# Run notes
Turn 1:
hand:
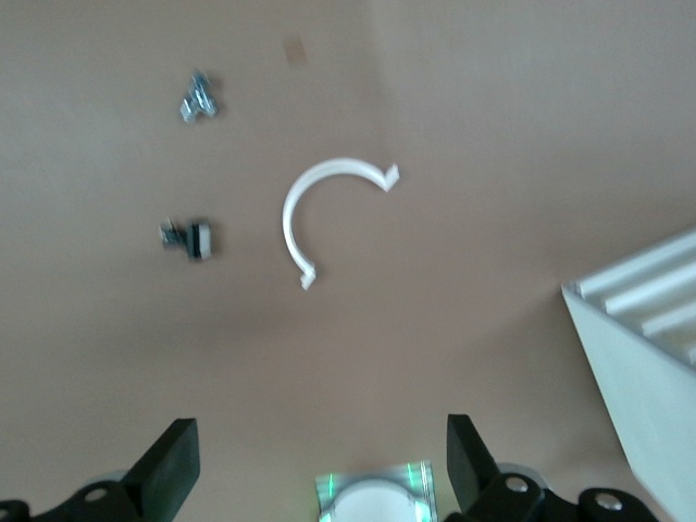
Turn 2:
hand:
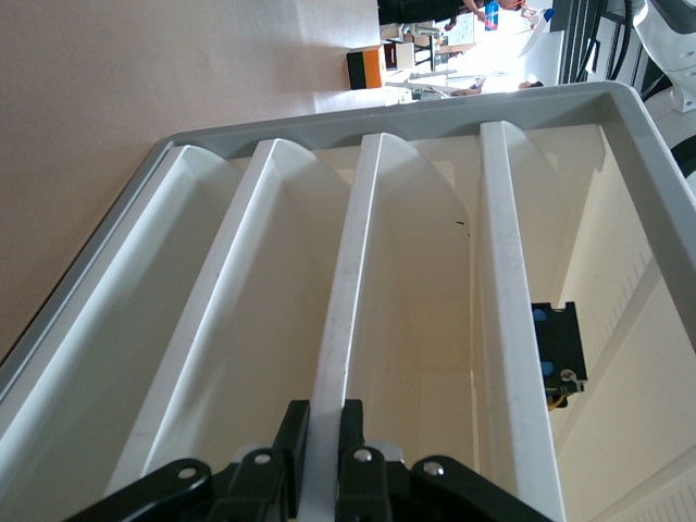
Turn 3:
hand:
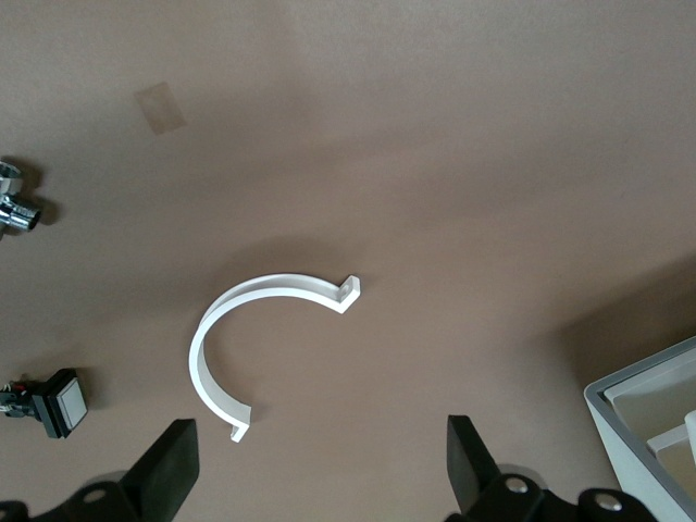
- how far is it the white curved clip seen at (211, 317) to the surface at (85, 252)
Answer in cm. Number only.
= 10.8
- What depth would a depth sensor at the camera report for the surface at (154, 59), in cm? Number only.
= 27.4
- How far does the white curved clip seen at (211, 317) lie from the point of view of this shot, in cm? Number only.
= 34.6
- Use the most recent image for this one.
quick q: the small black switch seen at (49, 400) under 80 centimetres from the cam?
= Yes
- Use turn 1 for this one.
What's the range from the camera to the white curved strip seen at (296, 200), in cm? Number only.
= 55.7
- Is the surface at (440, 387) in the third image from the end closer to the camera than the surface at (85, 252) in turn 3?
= No
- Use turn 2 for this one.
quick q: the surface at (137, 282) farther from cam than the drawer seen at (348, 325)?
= Yes
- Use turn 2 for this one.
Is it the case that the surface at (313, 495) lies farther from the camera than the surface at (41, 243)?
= No
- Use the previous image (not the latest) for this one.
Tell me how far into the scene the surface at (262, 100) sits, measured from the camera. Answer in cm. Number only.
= 45.1
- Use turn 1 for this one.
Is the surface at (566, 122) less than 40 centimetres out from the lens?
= No
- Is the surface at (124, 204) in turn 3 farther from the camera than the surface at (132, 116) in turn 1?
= No
